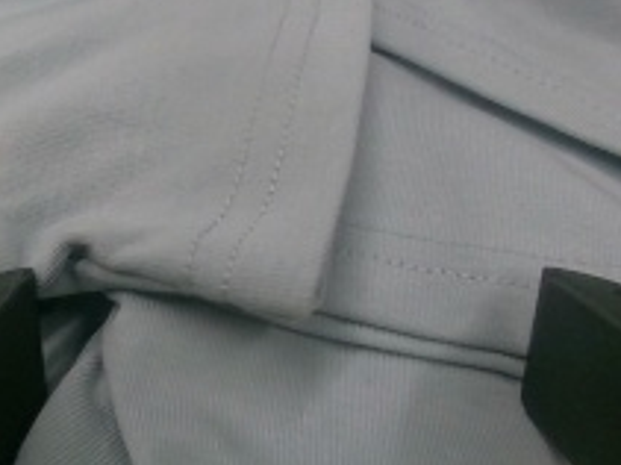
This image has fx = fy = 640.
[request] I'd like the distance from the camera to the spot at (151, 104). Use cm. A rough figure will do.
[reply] Its depth is about 10 centimeters.
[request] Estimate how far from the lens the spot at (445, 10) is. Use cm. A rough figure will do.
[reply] The camera is 14 centimeters from the spot at (445, 10).
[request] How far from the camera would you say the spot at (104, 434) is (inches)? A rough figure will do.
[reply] Its depth is about 3 inches.
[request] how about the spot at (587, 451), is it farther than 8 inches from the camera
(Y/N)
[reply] N.
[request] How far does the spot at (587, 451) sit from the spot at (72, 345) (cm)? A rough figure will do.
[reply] Somewhere around 7 centimeters.
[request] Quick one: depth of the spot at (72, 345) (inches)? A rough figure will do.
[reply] About 3 inches from the camera.
